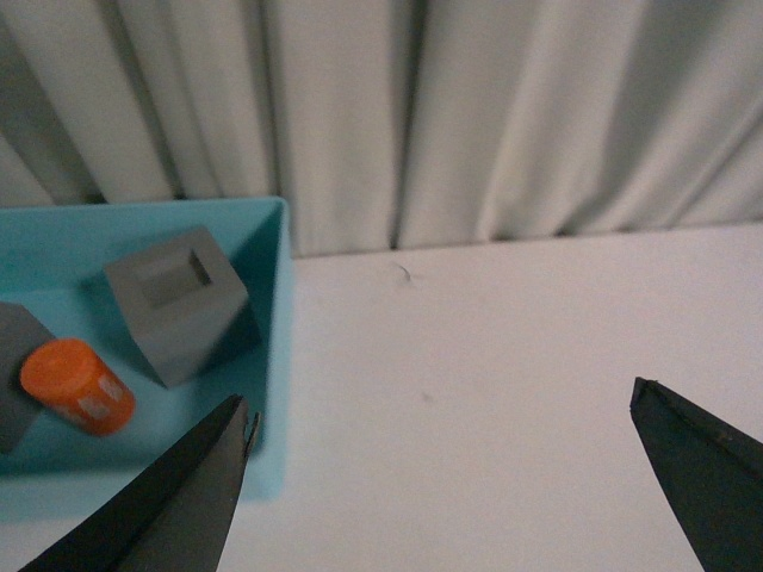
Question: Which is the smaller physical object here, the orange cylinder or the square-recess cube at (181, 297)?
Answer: orange cylinder

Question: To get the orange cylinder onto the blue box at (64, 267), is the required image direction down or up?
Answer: up

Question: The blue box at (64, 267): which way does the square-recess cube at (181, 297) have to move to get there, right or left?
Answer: left

